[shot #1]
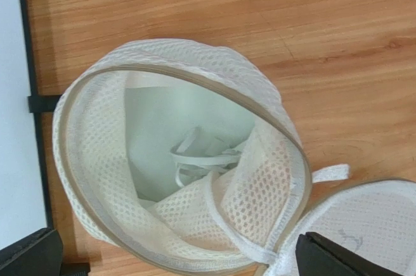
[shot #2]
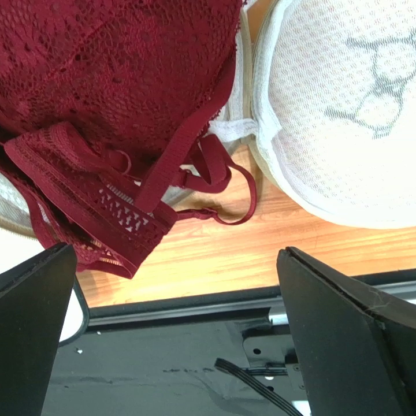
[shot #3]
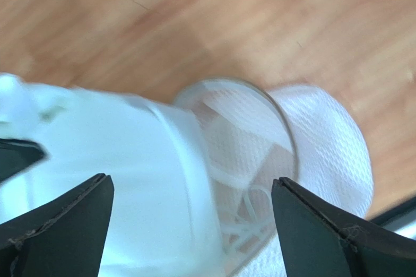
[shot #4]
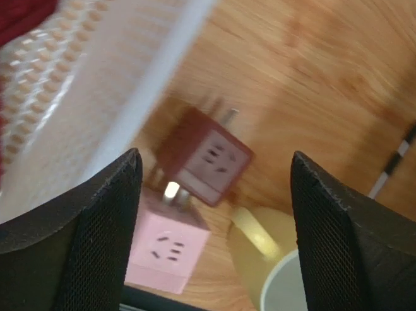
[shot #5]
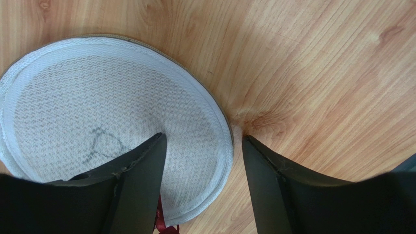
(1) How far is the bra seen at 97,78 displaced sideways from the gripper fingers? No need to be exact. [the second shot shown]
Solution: left: 30 mm
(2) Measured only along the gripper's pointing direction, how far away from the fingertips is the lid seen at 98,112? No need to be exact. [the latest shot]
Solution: around 8 mm
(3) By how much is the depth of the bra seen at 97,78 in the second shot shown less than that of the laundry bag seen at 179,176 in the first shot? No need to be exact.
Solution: 199 mm
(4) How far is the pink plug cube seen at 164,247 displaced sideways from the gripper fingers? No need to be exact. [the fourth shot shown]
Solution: left: 42 mm
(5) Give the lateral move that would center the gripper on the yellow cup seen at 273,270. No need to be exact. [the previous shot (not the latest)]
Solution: right: 42 mm
